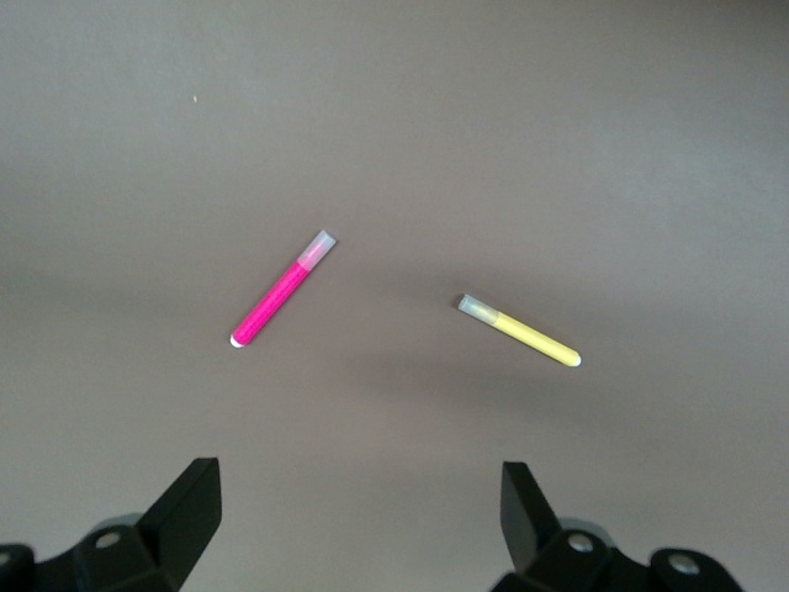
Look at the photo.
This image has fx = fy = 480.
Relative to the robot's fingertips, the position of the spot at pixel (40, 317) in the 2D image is higher.
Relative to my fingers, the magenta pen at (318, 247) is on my left.
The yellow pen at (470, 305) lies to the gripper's right.
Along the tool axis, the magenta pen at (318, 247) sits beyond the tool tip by 0.259 m.
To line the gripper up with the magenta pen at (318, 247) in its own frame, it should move 0.055 m left and 0.074 m up.
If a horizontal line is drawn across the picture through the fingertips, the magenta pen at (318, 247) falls above it.
